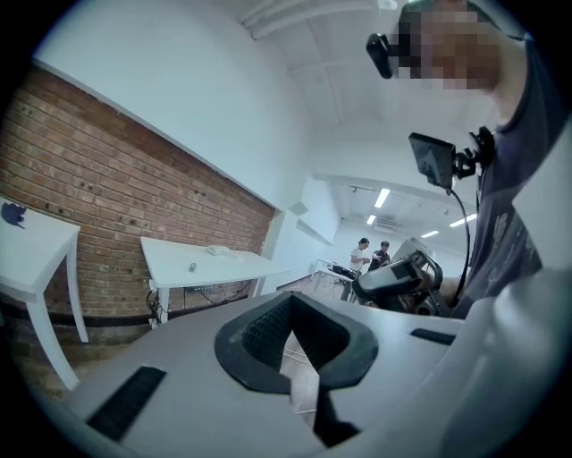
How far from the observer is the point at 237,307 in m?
0.080

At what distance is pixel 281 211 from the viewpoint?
1848mm

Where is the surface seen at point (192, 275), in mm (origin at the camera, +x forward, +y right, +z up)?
(520, -436, -221)

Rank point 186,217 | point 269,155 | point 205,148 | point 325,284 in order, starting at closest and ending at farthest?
point 205,148, point 186,217, point 269,155, point 325,284

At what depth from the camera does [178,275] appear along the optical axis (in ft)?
1.530

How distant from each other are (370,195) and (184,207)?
4.426 metres

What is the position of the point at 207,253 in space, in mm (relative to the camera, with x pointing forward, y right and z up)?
(934, -616, -200)

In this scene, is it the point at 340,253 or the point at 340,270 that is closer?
the point at 340,270

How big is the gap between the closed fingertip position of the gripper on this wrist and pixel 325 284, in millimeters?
4440

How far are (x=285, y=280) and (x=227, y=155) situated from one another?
259.0cm

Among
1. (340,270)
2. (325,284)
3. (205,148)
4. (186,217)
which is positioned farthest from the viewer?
(325,284)

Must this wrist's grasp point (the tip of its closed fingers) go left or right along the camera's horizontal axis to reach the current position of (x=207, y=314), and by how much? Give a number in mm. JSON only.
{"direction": "left", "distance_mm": 57}

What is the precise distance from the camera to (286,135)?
1.501 metres

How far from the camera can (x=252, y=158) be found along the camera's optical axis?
1175 millimetres

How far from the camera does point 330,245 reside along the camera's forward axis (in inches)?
228.42

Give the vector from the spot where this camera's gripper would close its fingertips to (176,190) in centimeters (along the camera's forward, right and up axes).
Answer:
(68.1, -81.3, 31.8)

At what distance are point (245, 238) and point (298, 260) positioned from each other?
75.93 inches

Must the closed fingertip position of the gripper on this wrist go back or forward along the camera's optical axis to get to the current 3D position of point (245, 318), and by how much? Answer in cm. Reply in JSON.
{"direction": "back", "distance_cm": 4.1}

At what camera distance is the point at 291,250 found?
2.763 meters

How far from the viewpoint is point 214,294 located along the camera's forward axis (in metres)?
1.291

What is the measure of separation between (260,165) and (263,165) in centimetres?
4.2

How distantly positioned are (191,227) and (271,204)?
0.925m

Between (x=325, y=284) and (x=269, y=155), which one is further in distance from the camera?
(x=325, y=284)

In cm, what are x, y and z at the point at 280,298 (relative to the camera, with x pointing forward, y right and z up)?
(9.7, -0.6, -5.5)

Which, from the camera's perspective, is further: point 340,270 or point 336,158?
point 340,270

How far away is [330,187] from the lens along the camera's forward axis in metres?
3.688

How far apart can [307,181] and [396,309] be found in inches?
73.99
